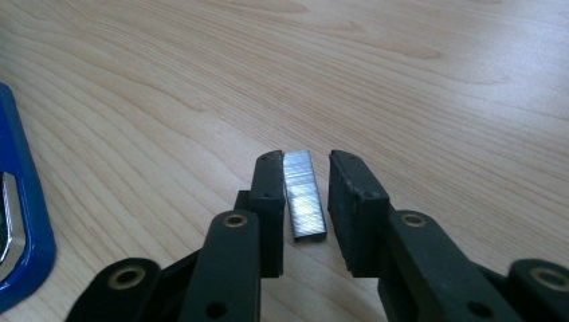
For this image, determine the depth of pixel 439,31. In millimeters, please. 162
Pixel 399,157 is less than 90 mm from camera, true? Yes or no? No
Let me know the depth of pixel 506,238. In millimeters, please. 106
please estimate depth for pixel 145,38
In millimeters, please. 185
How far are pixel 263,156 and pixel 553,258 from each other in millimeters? 107
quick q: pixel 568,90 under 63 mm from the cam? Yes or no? No
